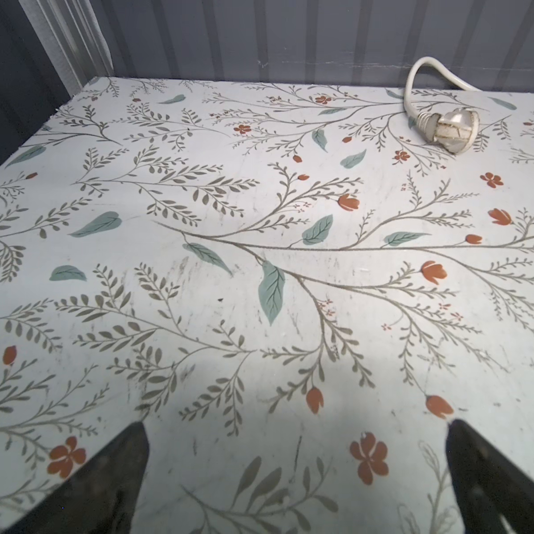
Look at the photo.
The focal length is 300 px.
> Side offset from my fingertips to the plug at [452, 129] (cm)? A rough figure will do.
right 13
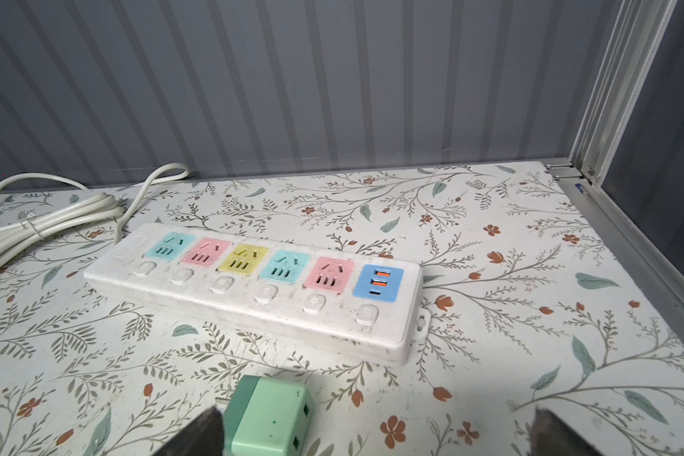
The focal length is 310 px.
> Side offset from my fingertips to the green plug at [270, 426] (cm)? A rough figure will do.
left 6
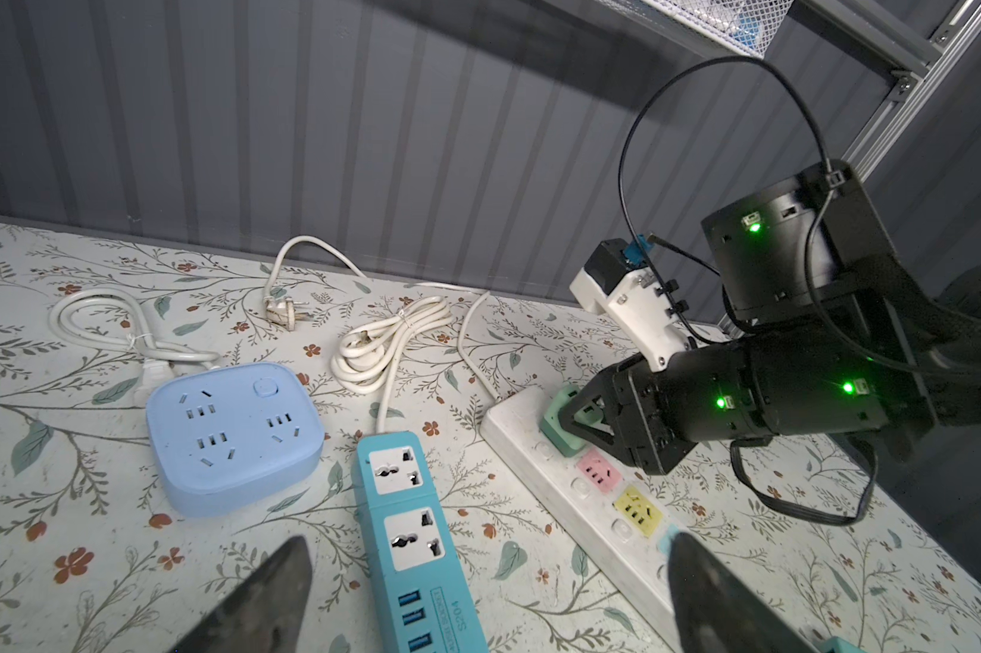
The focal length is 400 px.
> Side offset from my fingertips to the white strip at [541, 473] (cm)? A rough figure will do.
right 5
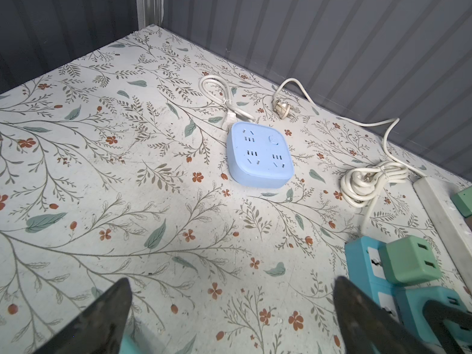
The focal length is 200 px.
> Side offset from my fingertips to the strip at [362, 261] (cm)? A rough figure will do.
right 17
